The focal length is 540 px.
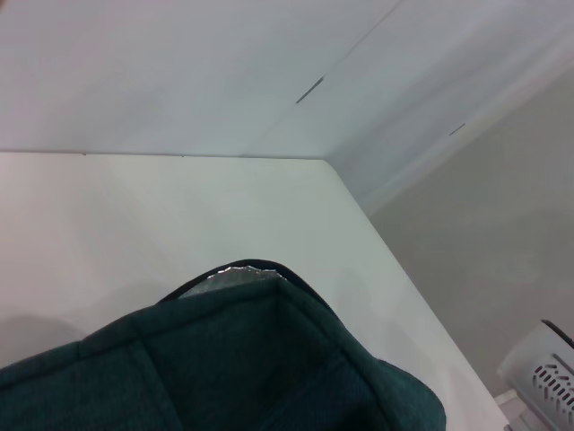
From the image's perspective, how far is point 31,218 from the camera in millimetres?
403

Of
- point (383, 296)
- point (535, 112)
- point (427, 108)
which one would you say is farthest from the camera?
point (535, 112)

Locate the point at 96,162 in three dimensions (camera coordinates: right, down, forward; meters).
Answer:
(-0.165, -0.050, 0.491)

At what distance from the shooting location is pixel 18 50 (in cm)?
34.0

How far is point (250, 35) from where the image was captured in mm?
461

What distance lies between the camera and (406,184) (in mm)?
1460

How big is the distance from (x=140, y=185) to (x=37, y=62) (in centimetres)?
17.5

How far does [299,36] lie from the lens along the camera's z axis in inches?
19.82

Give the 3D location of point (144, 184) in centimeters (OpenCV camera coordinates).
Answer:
(-13.0, -3.2, 52.2)

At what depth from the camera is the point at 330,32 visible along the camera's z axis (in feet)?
1.741

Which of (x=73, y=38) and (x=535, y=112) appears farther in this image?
(x=535, y=112)

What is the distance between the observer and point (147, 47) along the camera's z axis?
0.402 meters

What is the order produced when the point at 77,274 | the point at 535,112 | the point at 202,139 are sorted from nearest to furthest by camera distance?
the point at 77,274, the point at 202,139, the point at 535,112

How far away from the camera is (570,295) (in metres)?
1.400

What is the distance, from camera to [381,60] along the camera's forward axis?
66.0 centimetres

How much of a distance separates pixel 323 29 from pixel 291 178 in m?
0.282

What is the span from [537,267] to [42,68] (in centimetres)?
135.0

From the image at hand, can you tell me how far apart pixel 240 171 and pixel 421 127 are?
50.3 centimetres

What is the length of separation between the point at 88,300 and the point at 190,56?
8.08 inches

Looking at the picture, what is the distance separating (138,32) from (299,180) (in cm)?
43.0

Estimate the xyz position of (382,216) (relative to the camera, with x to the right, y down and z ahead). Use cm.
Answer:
(28.8, -0.4, 155.5)

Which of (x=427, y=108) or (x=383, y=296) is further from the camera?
(x=427, y=108)

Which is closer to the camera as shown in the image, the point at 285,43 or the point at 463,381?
the point at 285,43
